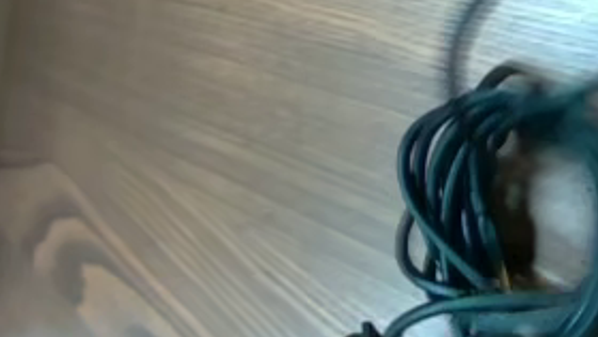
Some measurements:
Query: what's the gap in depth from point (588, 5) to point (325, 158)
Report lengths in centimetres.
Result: 11.8 cm
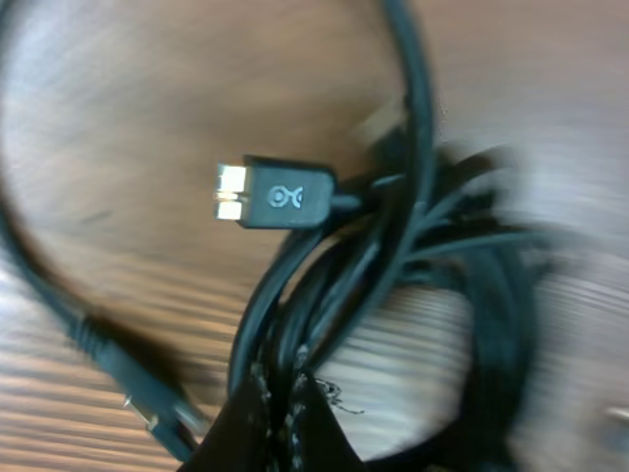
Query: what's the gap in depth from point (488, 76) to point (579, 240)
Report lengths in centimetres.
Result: 2.9 cm
